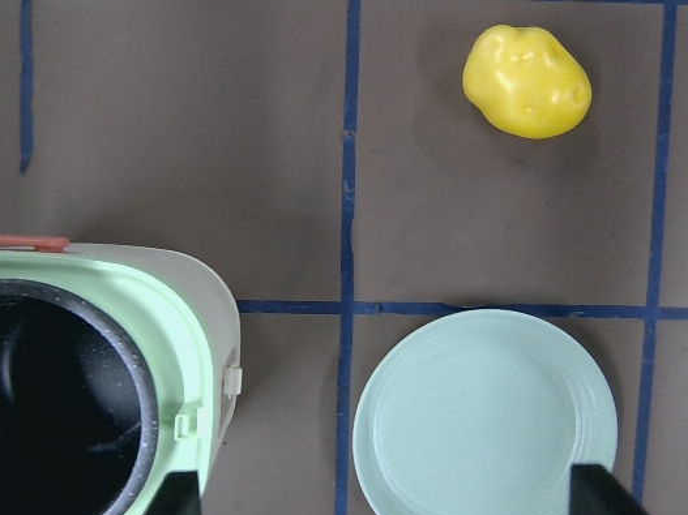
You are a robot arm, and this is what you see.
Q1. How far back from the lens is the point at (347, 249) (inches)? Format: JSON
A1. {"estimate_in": 18.4}

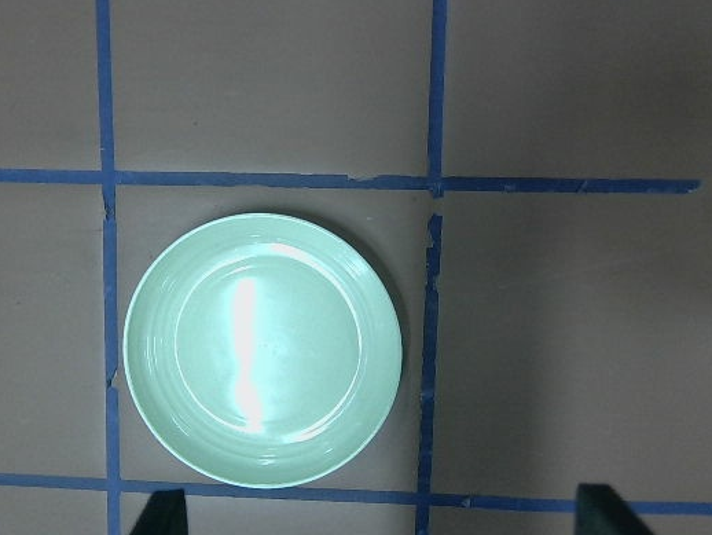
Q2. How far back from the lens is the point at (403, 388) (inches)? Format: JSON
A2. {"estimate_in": 19.2}

